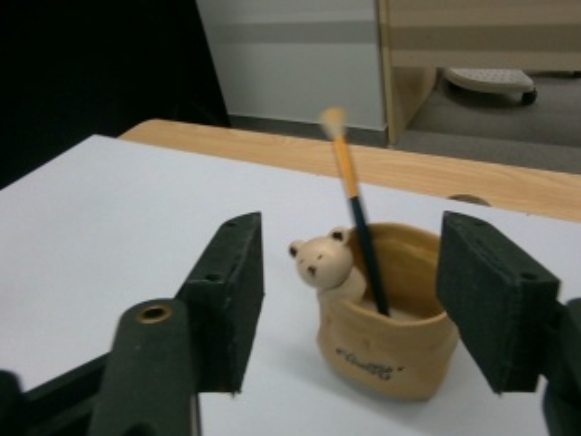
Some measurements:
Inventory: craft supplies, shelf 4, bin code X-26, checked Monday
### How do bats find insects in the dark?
Many bats use echolocation, making calls and listening for the echoes.

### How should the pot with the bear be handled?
Grip it gently by its sides and keep pressure off the bear figure, which could break.

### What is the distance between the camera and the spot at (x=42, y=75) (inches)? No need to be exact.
42 inches

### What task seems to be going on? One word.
Placing

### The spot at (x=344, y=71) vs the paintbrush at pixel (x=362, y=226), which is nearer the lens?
the paintbrush at pixel (x=362, y=226)

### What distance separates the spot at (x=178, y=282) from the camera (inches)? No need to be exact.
13 inches

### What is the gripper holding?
Nothing, its jaws are open

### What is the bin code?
X-26

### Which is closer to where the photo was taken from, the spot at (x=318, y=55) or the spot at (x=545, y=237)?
the spot at (x=545, y=237)

